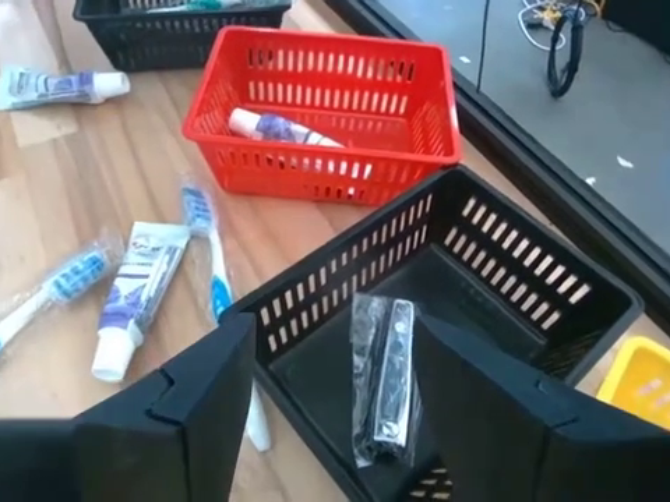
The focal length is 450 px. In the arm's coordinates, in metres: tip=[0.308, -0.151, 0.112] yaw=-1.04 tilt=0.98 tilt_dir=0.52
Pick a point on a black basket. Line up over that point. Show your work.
Black basket: at (514, 301)
Where the gripper would land: (319, 445)
Error right in the picture ~ 0.108 m
Error up in the picture ~ 0.072 m
Picture right, in the arm's axes = (cos(yaw), sin(yaw)) = (cos(-1.04), sin(-1.04)) = (0.506, -0.862)
Picture up, in the arm's axes = (-sin(yaw), cos(yaw)) = (0.862, 0.506)
Move = error right * picture right + error up * picture up = 0.108 * (0.506, -0.862) + 0.072 * (0.862, 0.506) = (0.117, -0.057) m
Target = tip + move = (0.308, -0.151) + (0.117, -0.057) = (0.425, -0.208) m
Distance to move = sqrt(0.117**2 + (-0.057)**2) = 0.130 m
Lined up already (within 0.02 m)? 0.130 >= 0.02, so no
